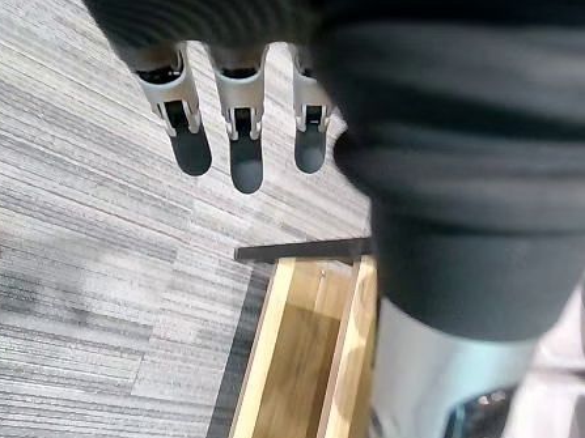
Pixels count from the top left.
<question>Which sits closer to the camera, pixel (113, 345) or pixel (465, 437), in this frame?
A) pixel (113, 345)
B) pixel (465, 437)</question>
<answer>B</answer>
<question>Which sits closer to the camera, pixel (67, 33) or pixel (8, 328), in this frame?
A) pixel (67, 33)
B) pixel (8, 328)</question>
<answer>B</answer>
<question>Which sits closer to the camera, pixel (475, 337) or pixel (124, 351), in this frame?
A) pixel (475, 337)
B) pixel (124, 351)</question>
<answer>A</answer>
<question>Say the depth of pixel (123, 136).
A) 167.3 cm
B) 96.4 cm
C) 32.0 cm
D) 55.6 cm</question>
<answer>D</answer>
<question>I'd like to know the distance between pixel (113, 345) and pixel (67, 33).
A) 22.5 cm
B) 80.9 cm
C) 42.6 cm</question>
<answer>C</answer>
